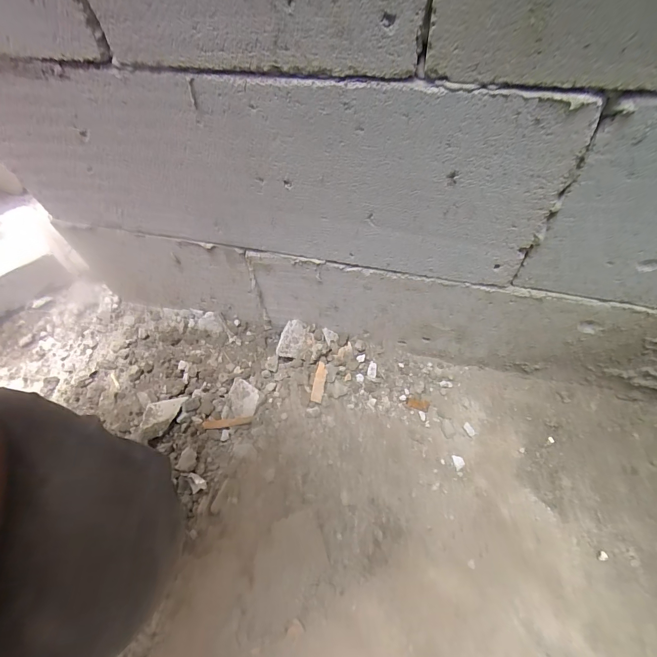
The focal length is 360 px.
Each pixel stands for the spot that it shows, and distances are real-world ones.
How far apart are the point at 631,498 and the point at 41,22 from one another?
2.574 ft

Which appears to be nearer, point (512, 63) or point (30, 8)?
point (512, 63)

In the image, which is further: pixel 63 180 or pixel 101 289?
pixel 101 289

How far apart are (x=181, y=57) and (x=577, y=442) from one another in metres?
0.62

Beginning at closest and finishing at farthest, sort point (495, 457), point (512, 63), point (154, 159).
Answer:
1. point (512, 63)
2. point (154, 159)
3. point (495, 457)

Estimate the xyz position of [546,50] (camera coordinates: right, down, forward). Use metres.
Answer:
(0.132, -0.168, 0.220)

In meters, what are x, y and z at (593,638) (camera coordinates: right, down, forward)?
(0.296, 0.346, 0.406)

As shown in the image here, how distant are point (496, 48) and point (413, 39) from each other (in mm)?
51

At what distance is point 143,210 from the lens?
17.35 inches

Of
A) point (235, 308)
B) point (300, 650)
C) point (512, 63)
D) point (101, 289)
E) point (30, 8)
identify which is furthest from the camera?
point (101, 289)

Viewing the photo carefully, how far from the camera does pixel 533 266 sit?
36.8 cm

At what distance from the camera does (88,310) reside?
2.250 feet

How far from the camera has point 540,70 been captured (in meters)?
0.23

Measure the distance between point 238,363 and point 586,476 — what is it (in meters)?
0.52

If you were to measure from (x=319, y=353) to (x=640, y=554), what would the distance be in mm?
470

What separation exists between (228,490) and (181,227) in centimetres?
34.7

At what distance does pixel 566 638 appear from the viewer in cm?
40.7

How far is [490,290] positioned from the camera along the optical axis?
407mm

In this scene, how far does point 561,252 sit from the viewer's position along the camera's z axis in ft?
1.13

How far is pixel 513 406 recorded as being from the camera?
0.54 meters

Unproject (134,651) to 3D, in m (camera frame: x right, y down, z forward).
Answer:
(-0.219, 0.365, 0.412)

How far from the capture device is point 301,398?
0.54 meters
